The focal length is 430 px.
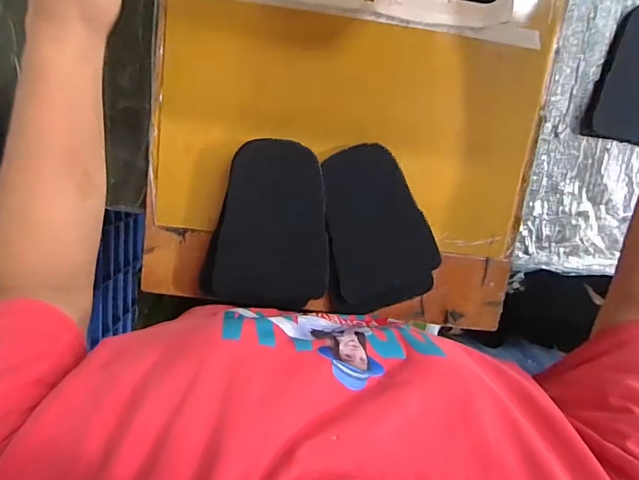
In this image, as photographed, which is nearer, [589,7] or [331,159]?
[331,159]

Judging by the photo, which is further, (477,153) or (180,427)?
(477,153)

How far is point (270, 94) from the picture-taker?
0.393 meters

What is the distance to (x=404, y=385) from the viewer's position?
0.871ft

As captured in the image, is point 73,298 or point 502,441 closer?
point 502,441

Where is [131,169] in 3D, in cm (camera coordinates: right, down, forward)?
(-18.9, -7.0, 43.4)

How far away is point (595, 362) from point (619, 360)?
0.014m

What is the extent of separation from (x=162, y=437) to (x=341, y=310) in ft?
0.770

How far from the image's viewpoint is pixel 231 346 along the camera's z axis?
253 millimetres

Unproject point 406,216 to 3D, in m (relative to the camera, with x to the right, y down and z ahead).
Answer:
(0.082, -0.022, 0.415)

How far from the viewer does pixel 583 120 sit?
0.467 m

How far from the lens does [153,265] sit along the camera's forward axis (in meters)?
0.409

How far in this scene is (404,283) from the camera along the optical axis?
42.4 cm

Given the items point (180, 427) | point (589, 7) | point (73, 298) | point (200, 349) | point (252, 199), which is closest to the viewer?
point (180, 427)

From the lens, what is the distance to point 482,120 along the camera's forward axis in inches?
16.14

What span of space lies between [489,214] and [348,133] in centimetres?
15.9

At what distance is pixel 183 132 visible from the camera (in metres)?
0.390

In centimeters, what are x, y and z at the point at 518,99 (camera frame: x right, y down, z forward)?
(18.5, -13.0, 41.0)

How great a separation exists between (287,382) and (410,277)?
217mm

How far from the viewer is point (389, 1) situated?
387 millimetres

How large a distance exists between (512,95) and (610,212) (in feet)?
0.623

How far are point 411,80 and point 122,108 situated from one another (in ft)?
0.909

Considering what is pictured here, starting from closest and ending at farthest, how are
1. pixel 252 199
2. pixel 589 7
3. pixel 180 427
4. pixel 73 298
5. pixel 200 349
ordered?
pixel 180 427 < pixel 200 349 < pixel 73 298 < pixel 252 199 < pixel 589 7
